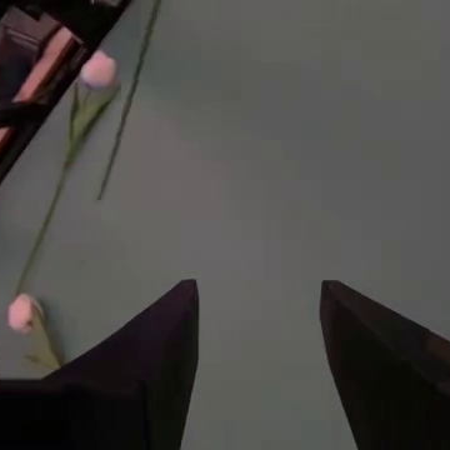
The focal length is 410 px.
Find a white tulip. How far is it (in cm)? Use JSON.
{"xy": [98, 74], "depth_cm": 48.7}
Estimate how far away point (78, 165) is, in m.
0.49
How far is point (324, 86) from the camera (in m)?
0.31
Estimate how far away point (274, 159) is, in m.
0.31
